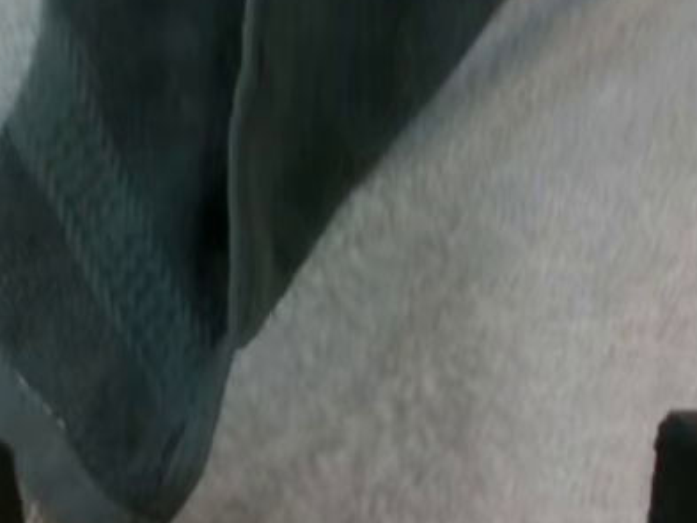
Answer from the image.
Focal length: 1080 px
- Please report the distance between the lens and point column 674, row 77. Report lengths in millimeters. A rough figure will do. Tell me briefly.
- Depth: 353 mm.
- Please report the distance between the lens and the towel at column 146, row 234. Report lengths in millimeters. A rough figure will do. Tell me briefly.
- Depth: 297 mm.
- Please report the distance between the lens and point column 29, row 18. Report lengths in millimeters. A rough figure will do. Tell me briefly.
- Depth: 319 mm.
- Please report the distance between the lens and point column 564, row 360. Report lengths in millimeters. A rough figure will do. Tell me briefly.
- Depth: 320 mm.
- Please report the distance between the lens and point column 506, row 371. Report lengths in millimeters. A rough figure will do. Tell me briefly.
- Depth: 315 mm.
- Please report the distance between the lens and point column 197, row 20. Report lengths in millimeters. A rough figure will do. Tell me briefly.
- Depth: 314 mm.
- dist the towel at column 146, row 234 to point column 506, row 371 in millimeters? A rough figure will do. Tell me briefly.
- I get 110 mm.
